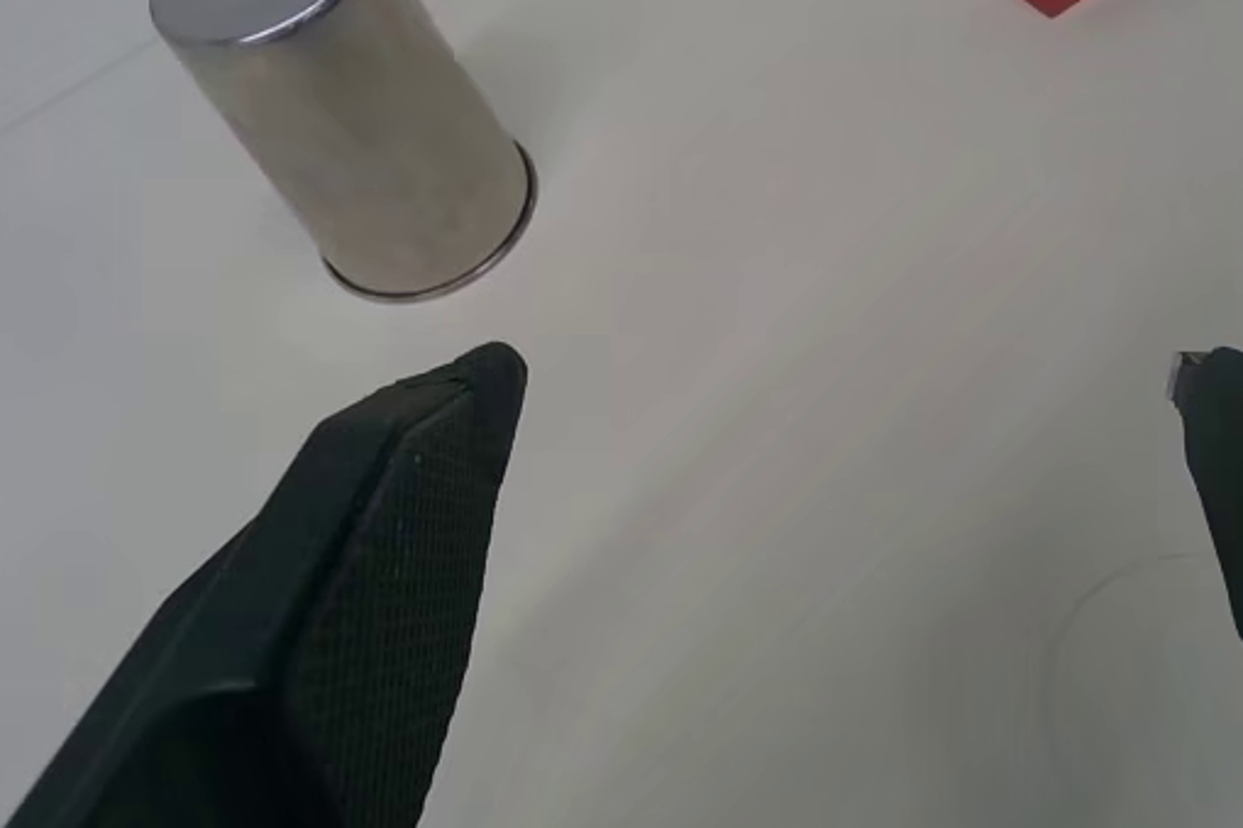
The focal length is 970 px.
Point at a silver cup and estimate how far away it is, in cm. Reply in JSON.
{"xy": [282, 3], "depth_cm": 18.7}
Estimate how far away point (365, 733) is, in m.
0.065
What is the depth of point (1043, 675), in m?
0.164
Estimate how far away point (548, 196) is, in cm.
25.5
